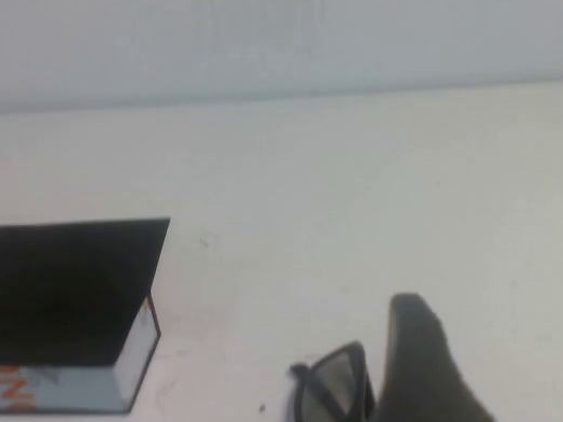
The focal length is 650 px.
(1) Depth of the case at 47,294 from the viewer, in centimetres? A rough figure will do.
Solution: 38 cm.
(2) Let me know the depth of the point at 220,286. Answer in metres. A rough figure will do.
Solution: 0.42 m.
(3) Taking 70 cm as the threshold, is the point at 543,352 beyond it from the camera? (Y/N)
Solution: N.
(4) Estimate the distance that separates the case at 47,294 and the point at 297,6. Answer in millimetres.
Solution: 396 mm.
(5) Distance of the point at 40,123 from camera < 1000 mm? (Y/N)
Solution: Y.
